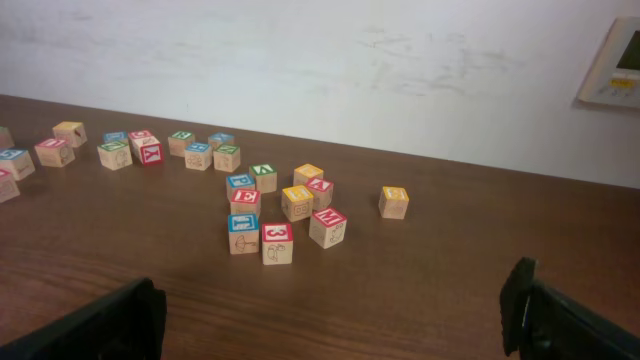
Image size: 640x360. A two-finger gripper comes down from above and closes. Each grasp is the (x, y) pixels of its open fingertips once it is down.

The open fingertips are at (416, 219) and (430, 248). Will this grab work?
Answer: No

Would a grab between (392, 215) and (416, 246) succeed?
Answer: No

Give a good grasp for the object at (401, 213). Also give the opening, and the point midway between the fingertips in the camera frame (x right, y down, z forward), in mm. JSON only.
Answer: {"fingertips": [[372, 208], [409, 209]], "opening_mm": 51, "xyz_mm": [99, 40, 435]}

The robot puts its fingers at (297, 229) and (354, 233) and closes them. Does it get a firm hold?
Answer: Yes

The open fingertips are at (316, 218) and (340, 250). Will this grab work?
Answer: Yes

